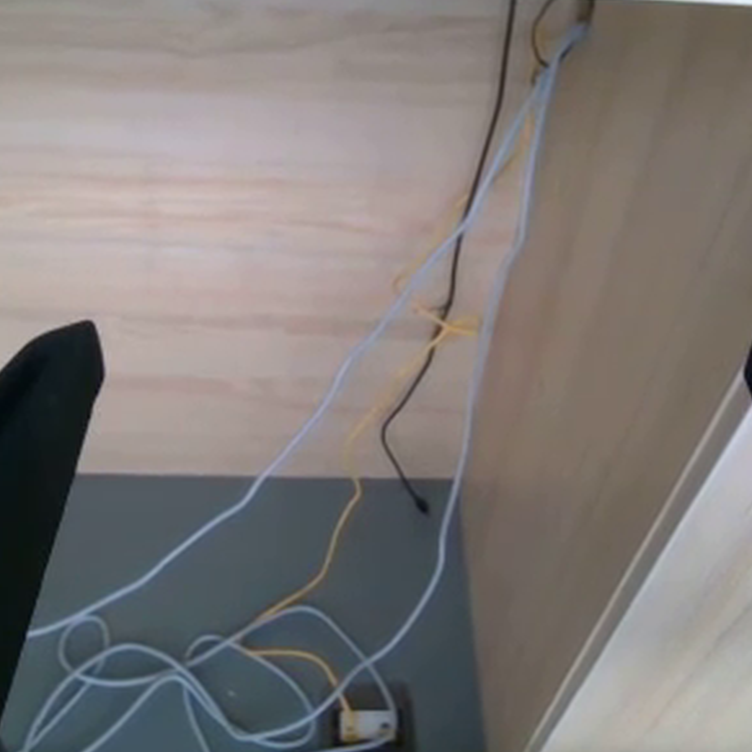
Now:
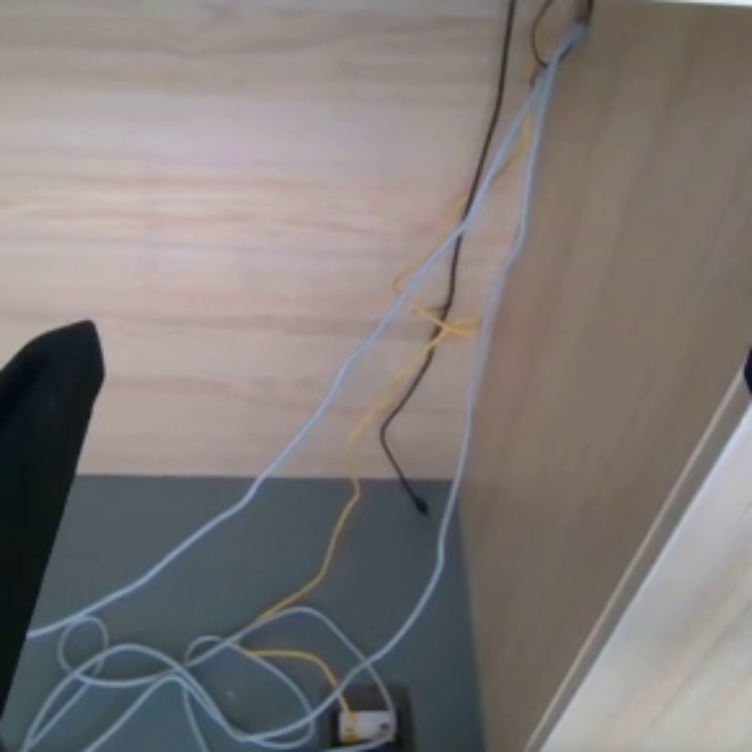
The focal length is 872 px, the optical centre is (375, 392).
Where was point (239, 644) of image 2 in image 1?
[239, 644]
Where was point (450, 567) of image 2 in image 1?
[451, 566]
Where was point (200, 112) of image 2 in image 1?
[200, 111]
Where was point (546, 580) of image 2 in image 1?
[547, 579]
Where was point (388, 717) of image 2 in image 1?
[389, 716]
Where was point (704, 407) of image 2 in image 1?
[704, 407]
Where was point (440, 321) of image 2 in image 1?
[441, 321]
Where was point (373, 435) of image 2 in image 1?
[374, 434]
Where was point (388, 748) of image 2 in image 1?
[389, 747]
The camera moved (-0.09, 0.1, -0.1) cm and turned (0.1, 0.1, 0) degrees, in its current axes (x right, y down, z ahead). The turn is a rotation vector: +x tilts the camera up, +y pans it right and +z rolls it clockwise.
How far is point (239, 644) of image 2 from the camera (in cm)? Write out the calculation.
Match in image 1: (239, 644)
Lens distortion: small
Corrected for the turn = (239, 644) rotated by (-0.1, -0.1, 0) degrees = (237, 646)
Shift in x = 237 - 239 = -2 px, too small to triangulate
Depth by eye: about 112.0 cm
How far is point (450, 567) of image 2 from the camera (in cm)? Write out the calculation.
Match in image 1: (451, 566)
Lens distortion: small
Corrected for the turn = (451, 566) rotated by (-0.1, -0.1, 0) degrees = (449, 568)
Shift in x = 449 - 450 = -1 px, too small to triangulate
Depth by eye: about 120.1 cm
